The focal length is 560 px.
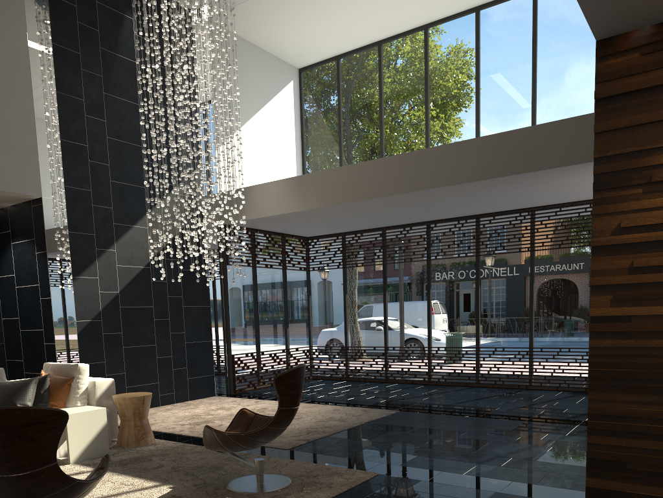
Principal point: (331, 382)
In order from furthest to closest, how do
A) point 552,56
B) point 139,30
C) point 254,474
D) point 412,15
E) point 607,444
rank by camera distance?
1. point 412,15
2. point 552,56
3. point 139,30
4. point 254,474
5. point 607,444

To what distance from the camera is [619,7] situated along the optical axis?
2889 millimetres

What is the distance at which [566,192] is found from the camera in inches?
294

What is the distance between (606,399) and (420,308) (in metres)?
6.52

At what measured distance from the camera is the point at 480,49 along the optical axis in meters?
8.71

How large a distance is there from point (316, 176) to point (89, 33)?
3.36 m

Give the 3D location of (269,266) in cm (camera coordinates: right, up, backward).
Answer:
(-114, 212, -1016)

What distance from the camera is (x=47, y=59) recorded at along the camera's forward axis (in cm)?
673

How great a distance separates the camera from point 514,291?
29.0ft

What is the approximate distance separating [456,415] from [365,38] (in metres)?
6.89

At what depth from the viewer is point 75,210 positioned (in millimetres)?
7096

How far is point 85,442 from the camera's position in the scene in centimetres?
516

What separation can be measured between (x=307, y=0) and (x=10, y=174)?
5069 mm

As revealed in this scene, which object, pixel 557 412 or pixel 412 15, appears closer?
pixel 557 412

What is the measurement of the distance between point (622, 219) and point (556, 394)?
539cm

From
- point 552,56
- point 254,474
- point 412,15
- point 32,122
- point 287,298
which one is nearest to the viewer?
point 254,474

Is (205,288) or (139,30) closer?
(139,30)

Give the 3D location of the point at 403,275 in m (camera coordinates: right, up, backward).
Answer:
(1.28, 1.90, -9.91)

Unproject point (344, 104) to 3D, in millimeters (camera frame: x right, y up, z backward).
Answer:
(242, 5072, -10179)

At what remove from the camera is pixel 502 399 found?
7961 millimetres

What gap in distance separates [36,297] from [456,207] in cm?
591

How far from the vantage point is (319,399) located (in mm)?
8589

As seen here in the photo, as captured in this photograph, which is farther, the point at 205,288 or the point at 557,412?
the point at 205,288
